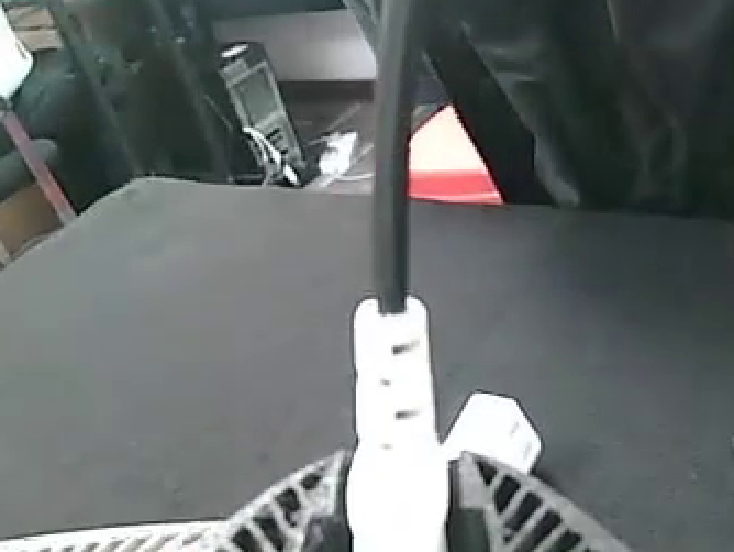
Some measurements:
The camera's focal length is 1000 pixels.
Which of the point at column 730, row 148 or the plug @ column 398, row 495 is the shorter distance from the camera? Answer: The plug @ column 398, row 495
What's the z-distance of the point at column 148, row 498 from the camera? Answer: Around 17.3 inches
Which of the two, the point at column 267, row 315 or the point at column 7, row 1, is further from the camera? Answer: The point at column 7, row 1
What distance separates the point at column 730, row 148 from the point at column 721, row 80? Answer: Around 1.5 inches
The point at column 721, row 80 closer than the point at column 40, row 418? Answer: Yes
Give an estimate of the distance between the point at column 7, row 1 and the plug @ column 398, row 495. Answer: Around 59.6 inches
